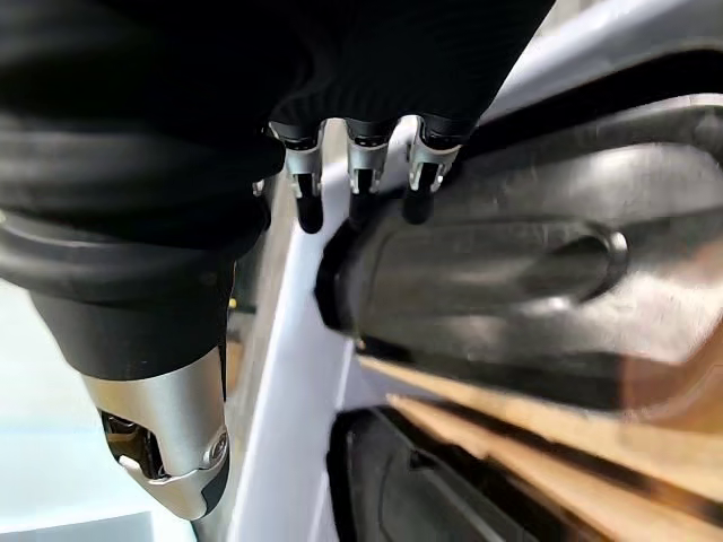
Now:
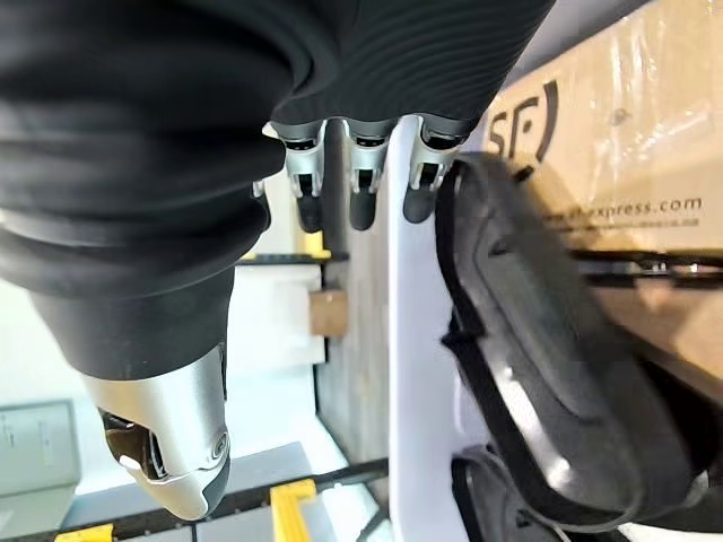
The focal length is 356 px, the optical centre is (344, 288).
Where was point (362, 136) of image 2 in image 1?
on the gripper
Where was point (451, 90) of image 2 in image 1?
on the gripper
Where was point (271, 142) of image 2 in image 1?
on the gripper
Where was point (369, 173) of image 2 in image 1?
on the gripper
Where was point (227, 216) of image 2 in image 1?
on the gripper
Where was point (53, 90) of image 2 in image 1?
on the gripper
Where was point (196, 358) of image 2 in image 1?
on the gripper
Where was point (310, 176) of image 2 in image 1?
on the gripper
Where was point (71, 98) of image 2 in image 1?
on the gripper
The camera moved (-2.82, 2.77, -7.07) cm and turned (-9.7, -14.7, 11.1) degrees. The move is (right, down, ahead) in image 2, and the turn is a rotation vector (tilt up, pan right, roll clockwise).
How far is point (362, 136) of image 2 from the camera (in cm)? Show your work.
In image 1: it moves with the camera, so can't triangulate
Depth ≈ 13.4 cm
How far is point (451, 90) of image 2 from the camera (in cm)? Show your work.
In image 1: it moves with the camera, so can't triangulate
Depth ≈ 8.7 cm
